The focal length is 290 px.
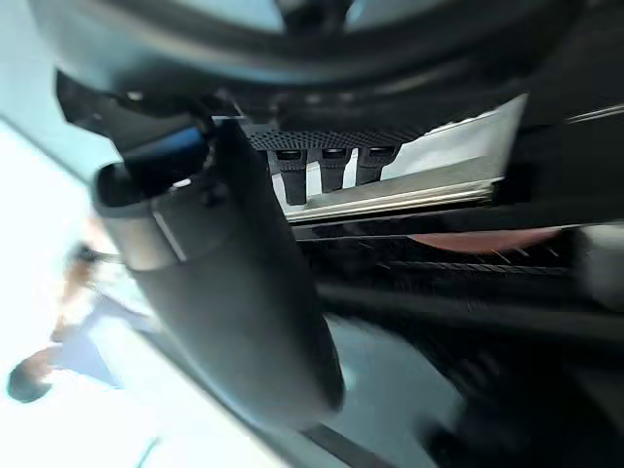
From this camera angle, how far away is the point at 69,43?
42 mm

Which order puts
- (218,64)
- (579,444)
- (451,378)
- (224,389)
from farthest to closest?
(451,378) → (579,444) → (224,389) → (218,64)

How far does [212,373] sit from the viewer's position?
0.072m

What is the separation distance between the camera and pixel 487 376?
146mm

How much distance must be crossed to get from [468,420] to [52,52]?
19.5 cm

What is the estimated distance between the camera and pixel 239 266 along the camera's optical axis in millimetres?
58

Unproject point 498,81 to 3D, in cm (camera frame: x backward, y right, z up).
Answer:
(-5.4, 3.4, 2.9)

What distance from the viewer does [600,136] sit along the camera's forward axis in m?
0.128

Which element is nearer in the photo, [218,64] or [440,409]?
[218,64]

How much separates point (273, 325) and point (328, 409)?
40 millimetres

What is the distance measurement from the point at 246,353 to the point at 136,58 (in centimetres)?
5.9

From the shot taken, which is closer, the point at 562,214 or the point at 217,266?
the point at 217,266

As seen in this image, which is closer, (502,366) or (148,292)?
(148,292)

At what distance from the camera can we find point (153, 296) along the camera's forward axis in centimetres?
6.1

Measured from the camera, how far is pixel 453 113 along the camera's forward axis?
0.213ft

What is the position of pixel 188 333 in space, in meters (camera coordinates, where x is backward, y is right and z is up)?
(-0.064, -0.028, -0.021)

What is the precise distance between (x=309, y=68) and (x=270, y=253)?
0.034 m

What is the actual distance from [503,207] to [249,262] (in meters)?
0.111

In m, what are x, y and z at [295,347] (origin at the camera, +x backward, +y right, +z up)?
(-0.072, -0.005, -0.027)

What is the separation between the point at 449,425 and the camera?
151mm

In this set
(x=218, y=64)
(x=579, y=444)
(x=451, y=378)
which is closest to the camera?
(x=218, y=64)

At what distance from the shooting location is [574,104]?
0.136m

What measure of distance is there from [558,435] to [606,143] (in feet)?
0.412
